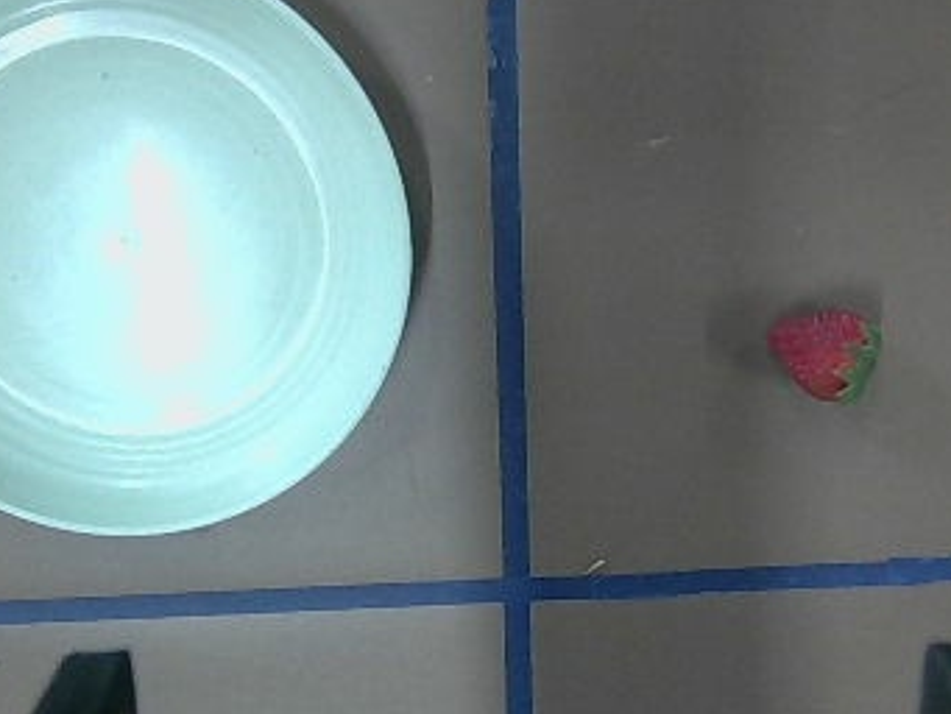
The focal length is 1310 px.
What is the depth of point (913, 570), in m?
0.481
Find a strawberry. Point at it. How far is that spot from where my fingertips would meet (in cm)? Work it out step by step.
Where the fingertips would meet: pixel (526, 675), depth ~ 15.9 cm
Strawberry: pixel (829, 350), depth ~ 43.3 cm
Ahead = object depth - fingertip depth = 43.3 - 15.9 = 27.4 cm
Right of the fingertips ~ 12.0 cm
Down from the fingertips ~ -4.2 cm
Straight-line distance = sqrt(ahead**2 + right**2 + down**2) = sqrt(27.4**2 + 12.0**2 + (-4.2)**2) = 30.2 cm
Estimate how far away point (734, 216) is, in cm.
44.5
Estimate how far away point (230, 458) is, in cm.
45.5
